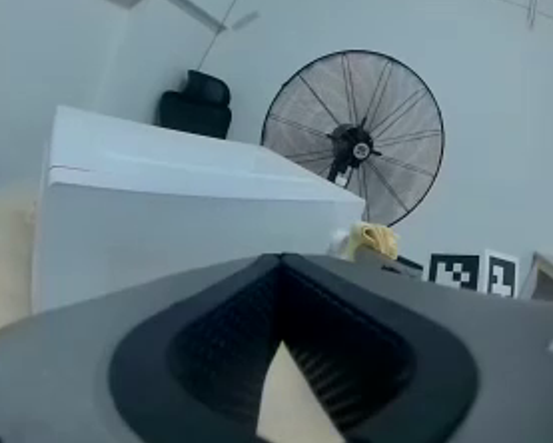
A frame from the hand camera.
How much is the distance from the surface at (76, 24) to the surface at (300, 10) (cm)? 124.7 centimetres
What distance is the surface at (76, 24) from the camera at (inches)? 33.4 inches
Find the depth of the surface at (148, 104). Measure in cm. 136.5 centimetres
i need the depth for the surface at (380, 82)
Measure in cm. 107.5 centimetres
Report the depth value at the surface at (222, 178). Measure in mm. 364 millimetres
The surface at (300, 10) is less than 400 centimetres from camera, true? Yes
